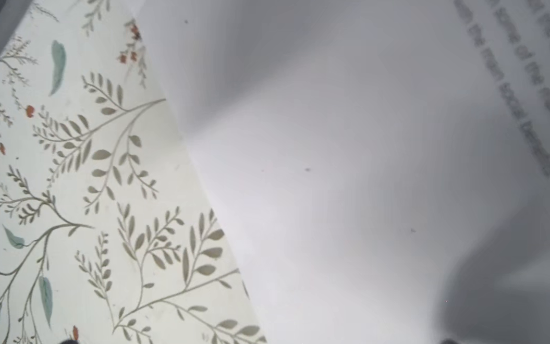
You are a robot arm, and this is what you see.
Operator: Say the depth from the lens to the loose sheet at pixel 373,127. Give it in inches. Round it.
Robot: 4 in
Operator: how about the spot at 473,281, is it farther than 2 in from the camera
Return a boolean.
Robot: true
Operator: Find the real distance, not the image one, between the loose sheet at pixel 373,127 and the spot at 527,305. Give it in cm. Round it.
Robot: 6 cm
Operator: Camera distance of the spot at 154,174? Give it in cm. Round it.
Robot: 15 cm
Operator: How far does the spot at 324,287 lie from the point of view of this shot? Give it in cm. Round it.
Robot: 12 cm
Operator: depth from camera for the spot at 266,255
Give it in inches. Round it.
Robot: 5 in
